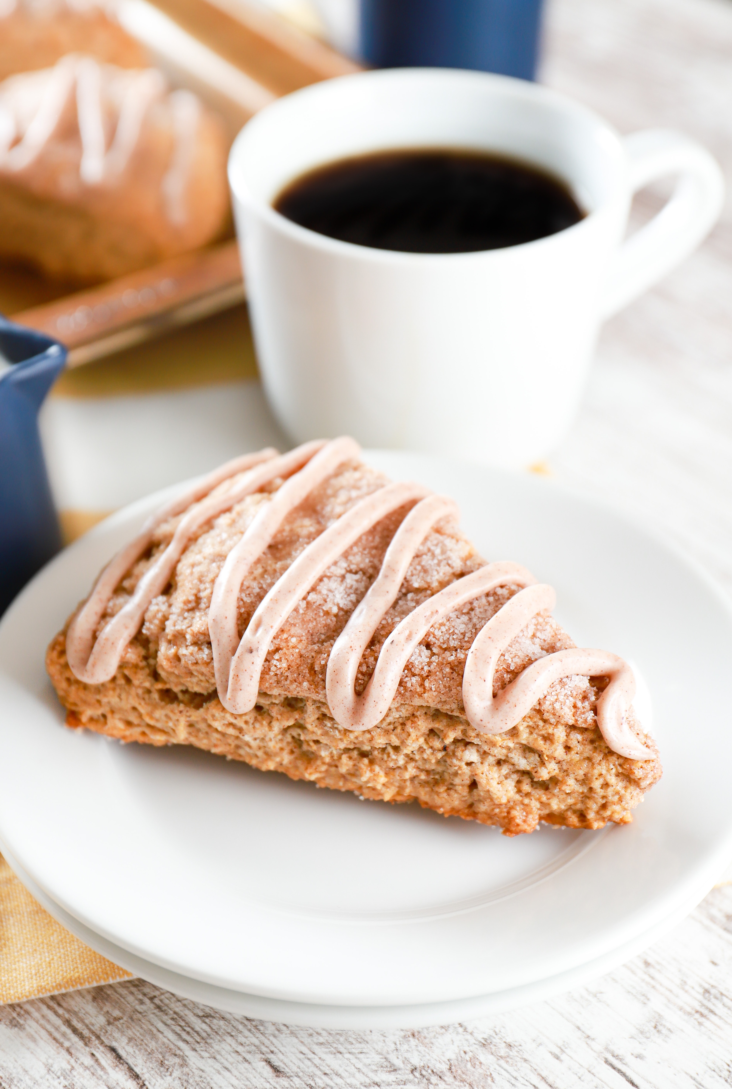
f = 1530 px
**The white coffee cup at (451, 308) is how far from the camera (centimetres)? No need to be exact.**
The white coffee cup at (451, 308) sits about 31 cm away.

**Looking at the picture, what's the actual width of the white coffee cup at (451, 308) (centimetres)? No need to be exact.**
Just about 9 cm.

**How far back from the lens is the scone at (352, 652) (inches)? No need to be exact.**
11 in.

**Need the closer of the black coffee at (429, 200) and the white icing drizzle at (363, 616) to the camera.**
Going with the white icing drizzle.

